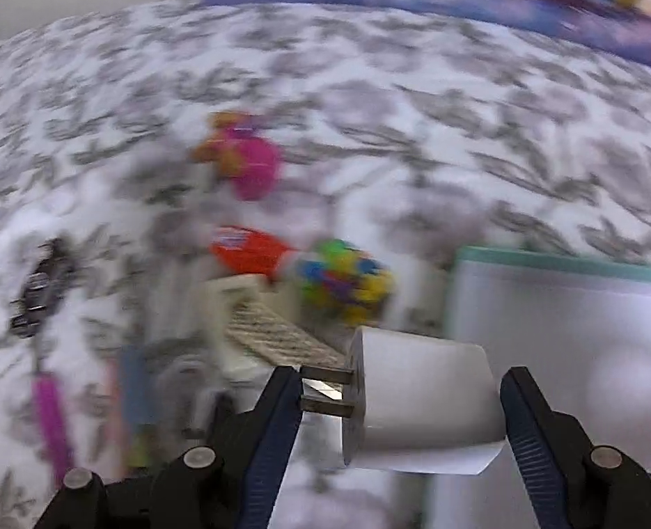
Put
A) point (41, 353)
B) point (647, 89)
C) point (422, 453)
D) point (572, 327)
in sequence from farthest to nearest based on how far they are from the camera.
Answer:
point (647, 89)
point (41, 353)
point (572, 327)
point (422, 453)

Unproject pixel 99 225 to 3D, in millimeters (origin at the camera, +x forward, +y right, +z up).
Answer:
(293, -174, 29)

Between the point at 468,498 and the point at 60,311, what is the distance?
0.939 feet

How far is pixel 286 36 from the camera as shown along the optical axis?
369 mm

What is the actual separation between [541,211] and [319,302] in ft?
0.51

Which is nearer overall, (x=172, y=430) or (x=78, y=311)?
(x=172, y=430)

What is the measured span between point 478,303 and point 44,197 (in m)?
0.34

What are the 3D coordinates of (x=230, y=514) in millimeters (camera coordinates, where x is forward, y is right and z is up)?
(69, -20, -46)

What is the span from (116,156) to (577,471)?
34.6 cm

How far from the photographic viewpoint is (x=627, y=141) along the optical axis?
273 mm

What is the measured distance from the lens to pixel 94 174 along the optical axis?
0.986 feet

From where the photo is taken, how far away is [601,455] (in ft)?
0.21

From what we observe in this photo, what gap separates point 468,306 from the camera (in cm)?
23.1

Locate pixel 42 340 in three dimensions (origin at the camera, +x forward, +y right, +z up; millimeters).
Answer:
(256, -207, -53)

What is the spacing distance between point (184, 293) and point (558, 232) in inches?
9.50

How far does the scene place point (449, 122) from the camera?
294mm

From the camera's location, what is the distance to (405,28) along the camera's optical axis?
35.7 cm

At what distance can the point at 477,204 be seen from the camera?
10.23 inches

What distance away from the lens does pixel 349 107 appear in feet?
0.98

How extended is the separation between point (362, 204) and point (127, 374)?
6.83 inches

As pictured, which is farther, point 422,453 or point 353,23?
point 353,23

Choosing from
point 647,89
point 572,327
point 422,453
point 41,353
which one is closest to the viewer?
point 422,453

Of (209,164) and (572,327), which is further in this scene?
(209,164)
